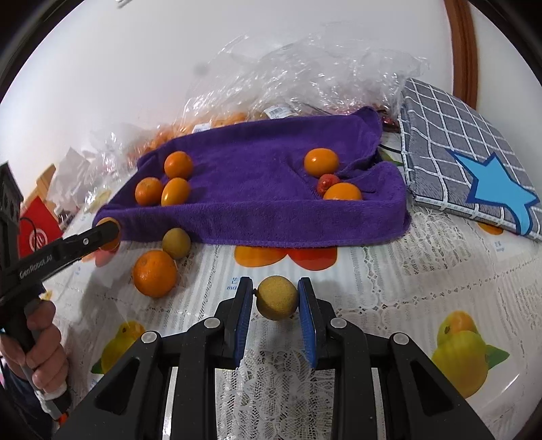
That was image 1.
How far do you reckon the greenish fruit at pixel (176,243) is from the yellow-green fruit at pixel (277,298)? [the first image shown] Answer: 10.6 centimeters.
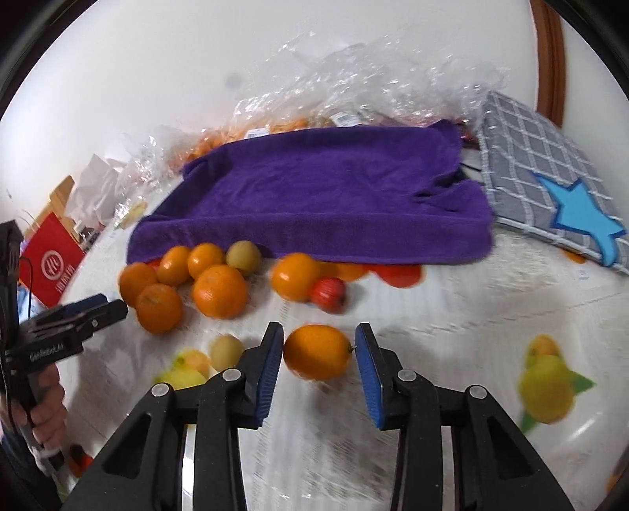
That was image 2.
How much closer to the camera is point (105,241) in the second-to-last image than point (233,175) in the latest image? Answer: 17.5 centimeters.
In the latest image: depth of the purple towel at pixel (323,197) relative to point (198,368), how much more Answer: 9.7 centimeters.
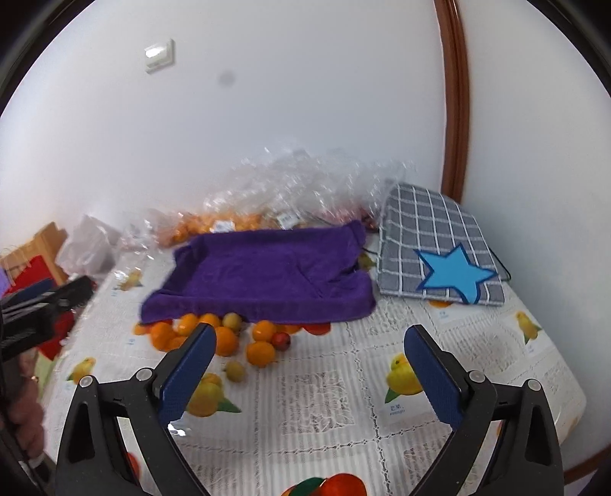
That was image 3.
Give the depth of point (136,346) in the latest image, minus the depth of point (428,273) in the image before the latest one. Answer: 11.1 centimeters.
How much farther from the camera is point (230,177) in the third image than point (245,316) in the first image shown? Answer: 44.8 centimeters.
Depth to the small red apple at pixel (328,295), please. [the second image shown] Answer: 14.5 centimeters.
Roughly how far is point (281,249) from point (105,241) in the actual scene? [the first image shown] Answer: 15.7 centimeters.
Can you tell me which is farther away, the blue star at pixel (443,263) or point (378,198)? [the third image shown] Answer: Point (378,198).
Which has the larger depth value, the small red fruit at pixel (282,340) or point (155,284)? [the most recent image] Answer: Point (155,284).
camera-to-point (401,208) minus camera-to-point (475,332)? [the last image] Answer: 20.0 centimeters.
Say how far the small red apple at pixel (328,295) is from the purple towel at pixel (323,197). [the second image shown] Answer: 12.7 centimeters.
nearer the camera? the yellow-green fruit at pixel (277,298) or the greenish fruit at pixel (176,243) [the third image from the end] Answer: The yellow-green fruit.
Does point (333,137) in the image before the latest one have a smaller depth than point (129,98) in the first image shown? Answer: Yes.
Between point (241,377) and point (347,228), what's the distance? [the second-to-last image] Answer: 12.0 centimeters.
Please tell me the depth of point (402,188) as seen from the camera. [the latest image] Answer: 51.0 centimeters.
